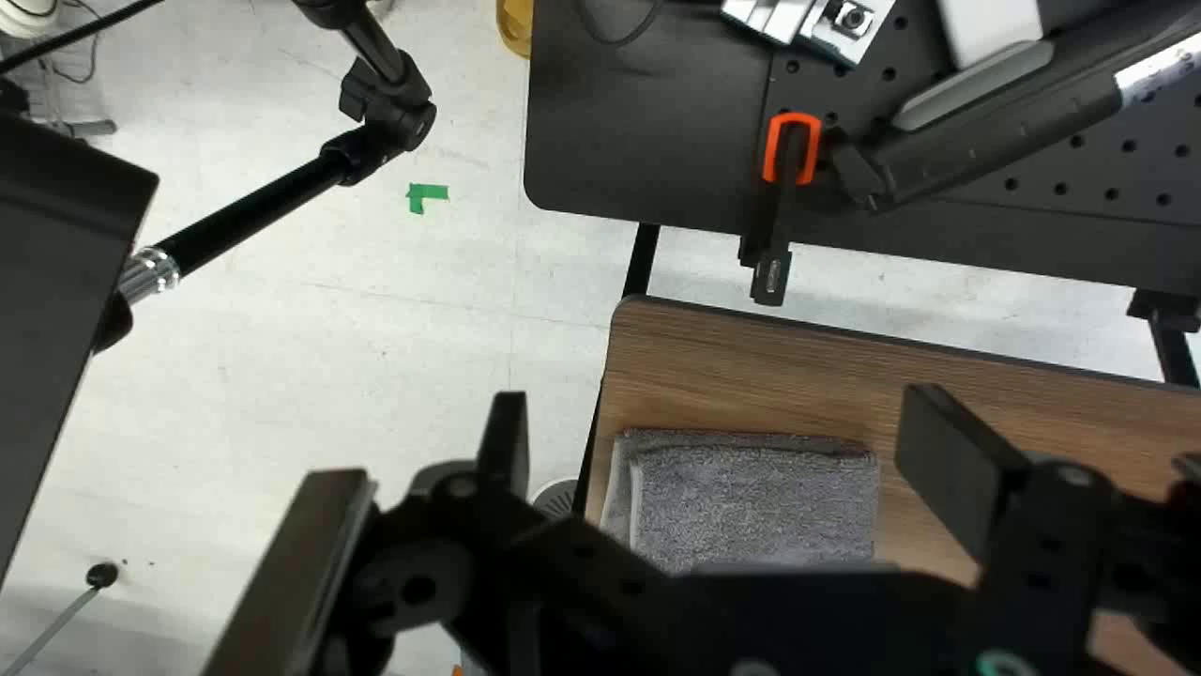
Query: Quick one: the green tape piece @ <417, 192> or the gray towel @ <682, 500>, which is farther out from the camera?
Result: the green tape piece
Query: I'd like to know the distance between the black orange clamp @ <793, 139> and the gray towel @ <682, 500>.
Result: 24.9 cm
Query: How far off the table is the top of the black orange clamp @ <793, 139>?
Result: 4.9 cm
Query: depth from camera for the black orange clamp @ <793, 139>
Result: 38.6 cm
